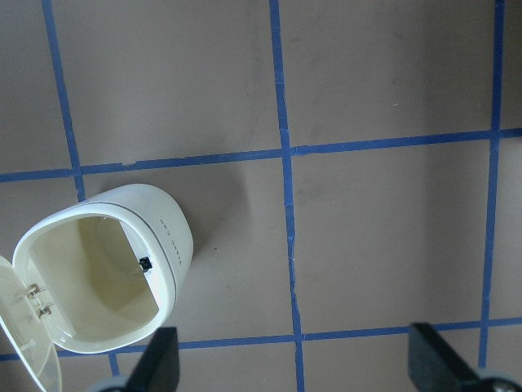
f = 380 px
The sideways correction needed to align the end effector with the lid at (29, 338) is 196 mm left.
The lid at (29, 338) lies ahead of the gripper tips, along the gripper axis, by 130 mm.
